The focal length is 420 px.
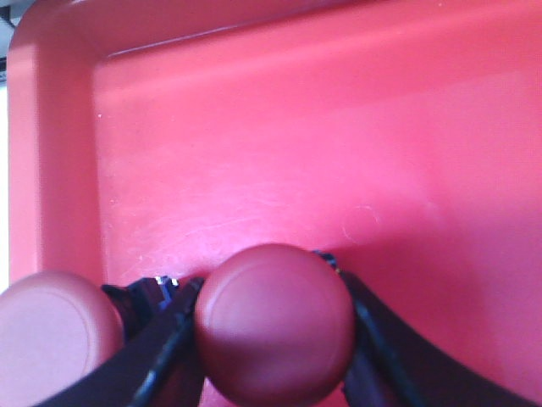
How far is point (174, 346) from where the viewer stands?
80 millimetres

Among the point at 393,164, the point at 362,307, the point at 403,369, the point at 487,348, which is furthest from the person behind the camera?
the point at 393,164

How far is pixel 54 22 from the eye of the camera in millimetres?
183

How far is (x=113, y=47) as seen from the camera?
0.202 metres

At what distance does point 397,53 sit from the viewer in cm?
19.2

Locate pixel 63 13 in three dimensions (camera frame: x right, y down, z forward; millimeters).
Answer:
(-88, -77, 180)

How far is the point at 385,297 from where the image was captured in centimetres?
16.7

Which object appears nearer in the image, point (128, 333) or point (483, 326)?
point (128, 333)

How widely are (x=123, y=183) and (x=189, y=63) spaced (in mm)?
66

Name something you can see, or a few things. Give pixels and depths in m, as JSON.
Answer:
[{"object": "round red button", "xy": [275, 326], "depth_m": 0.084}, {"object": "bright red tray", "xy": [339, 127], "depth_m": 0.187}]

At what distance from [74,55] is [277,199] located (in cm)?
11.6

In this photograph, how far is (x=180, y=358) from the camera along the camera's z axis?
75 mm

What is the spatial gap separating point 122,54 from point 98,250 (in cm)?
9.6

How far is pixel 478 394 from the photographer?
6.1 centimetres

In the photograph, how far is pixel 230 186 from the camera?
0.610ft

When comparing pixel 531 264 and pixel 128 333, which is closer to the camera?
pixel 128 333

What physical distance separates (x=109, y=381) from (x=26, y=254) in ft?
0.374

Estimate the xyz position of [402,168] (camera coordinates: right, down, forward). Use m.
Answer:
(0.058, -0.011, 0.179)
